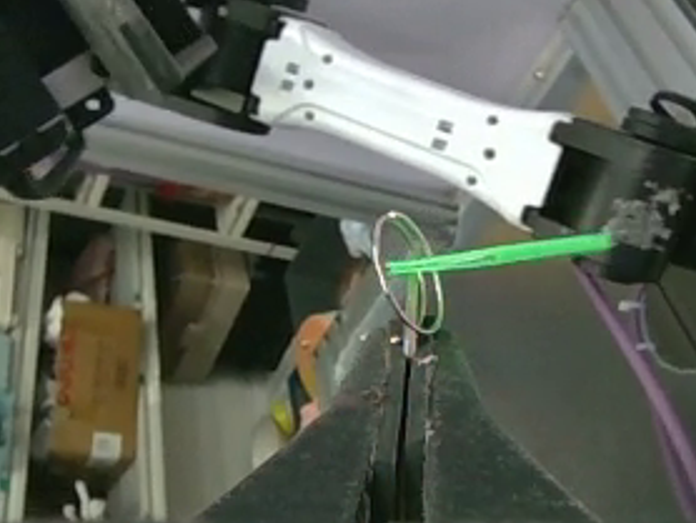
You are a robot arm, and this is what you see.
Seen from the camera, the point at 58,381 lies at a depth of 2.357 m.
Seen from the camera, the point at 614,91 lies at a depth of 0.713 m.
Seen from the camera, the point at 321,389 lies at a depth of 1.089 m.
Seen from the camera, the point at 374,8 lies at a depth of 0.756 m.
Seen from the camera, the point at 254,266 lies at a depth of 2.902 m.
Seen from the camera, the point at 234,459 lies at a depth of 2.904 m.
